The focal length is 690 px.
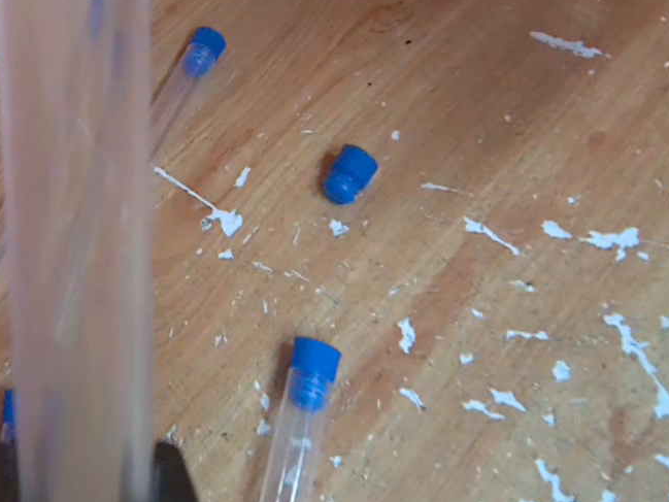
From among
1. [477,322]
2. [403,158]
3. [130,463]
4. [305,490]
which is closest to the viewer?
[130,463]

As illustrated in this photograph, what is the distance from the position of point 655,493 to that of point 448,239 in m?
0.091

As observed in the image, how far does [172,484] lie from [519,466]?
0.209 meters

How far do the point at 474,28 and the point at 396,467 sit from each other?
18.9 centimetres

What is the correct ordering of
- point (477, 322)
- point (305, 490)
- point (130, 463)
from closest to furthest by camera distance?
1. point (130, 463)
2. point (305, 490)
3. point (477, 322)

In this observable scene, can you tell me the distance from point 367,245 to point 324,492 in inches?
3.39

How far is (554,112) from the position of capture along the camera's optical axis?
0.334 metres

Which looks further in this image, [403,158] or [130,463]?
[403,158]

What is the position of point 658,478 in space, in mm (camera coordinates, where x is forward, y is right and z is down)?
(279, 91, 61)

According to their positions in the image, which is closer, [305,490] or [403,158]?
[305,490]

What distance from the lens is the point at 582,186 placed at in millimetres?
321

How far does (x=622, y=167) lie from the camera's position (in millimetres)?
327

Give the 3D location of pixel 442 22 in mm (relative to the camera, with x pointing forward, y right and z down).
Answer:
(350, 49, -102)

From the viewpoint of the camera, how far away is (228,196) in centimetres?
29.9

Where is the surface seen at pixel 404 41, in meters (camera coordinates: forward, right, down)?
(0.343, 0.032, -0.093)

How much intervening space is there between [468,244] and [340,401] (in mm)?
77

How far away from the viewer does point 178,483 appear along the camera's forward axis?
0.081 meters

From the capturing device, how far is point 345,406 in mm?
272

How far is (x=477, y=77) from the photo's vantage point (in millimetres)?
338

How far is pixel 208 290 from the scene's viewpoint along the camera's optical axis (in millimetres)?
281

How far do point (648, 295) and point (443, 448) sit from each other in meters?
0.093

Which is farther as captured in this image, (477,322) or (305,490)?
(477,322)

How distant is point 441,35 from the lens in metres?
0.347
